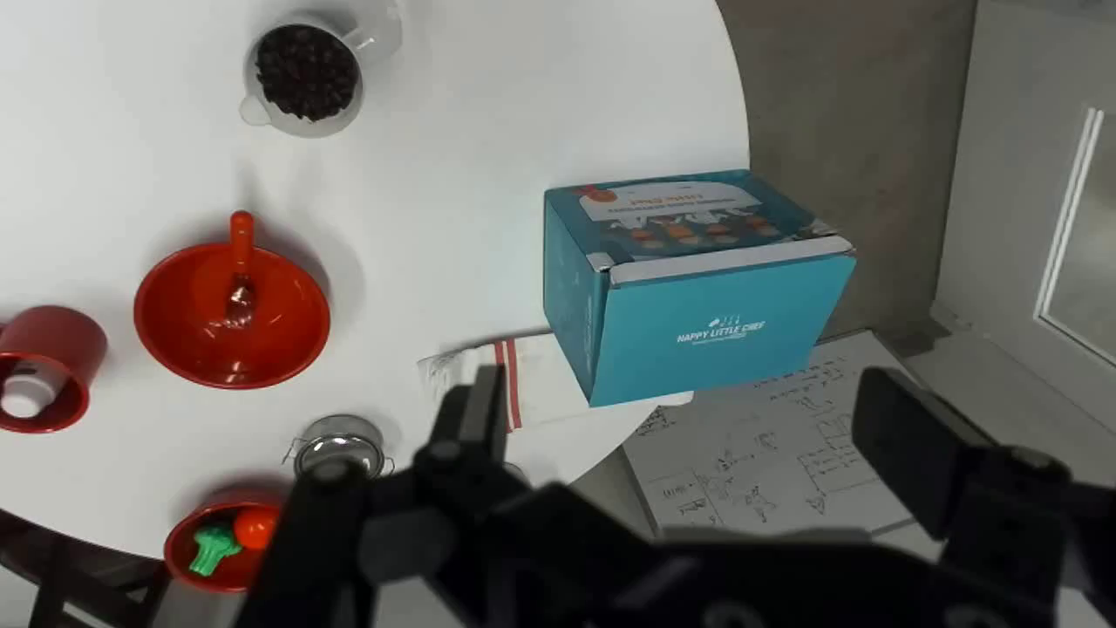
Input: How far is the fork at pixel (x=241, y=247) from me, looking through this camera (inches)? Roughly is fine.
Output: 20 inches
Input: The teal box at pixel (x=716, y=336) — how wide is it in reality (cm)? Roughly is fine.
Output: 30 centimeters
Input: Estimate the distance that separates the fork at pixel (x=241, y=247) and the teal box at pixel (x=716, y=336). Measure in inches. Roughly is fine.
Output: 16 inches
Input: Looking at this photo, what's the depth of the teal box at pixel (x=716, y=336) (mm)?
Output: 571 millimeters
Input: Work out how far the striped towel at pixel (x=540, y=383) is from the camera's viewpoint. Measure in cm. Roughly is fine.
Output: 79 centimeters
